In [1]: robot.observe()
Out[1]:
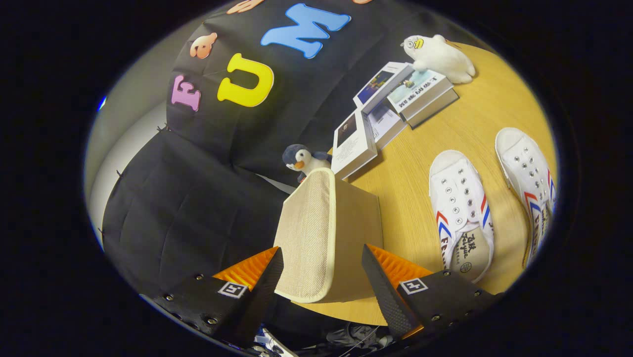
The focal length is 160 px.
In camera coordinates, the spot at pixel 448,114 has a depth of 0.242 metres.
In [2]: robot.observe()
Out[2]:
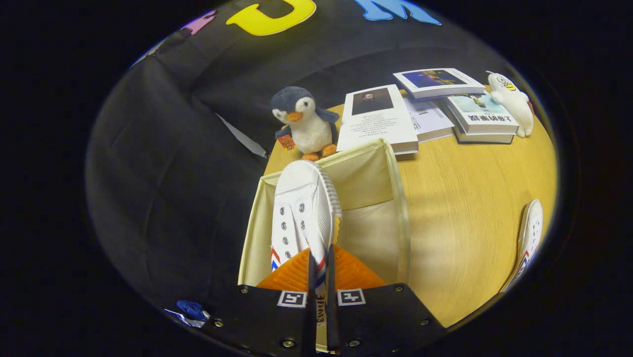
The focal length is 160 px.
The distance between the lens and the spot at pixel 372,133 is 0.310 metres.
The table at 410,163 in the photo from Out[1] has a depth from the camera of 0.321 metres.
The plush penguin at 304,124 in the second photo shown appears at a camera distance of 0.363 metres.
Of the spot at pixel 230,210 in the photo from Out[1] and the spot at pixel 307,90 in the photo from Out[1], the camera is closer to the spot at pixel 307,90 in the photo from Out[1].
